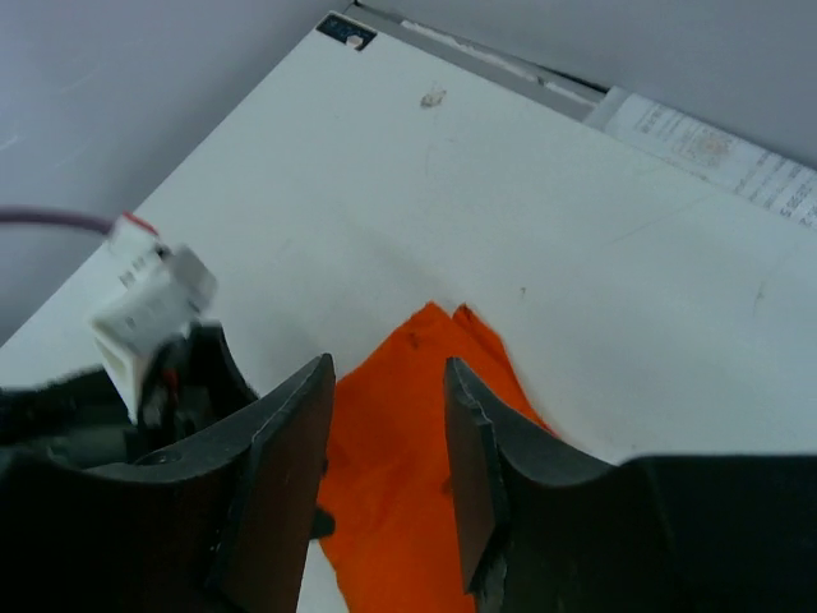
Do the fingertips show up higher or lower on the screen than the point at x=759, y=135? lower
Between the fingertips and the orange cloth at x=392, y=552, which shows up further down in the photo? the orange cloth at x=392, y=552
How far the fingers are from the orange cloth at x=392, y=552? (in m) 0.28 m
